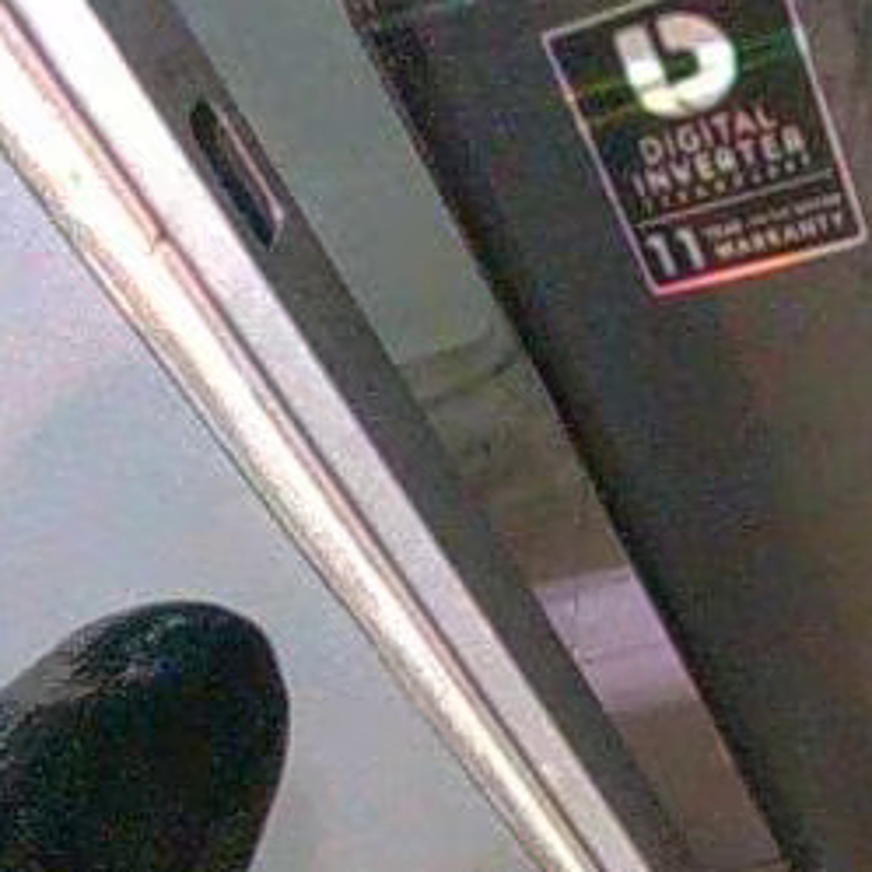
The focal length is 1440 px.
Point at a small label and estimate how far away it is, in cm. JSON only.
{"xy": [691, 92], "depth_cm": 27.8}
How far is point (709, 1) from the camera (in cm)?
26.6
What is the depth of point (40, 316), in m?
0.237
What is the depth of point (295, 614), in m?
0.288
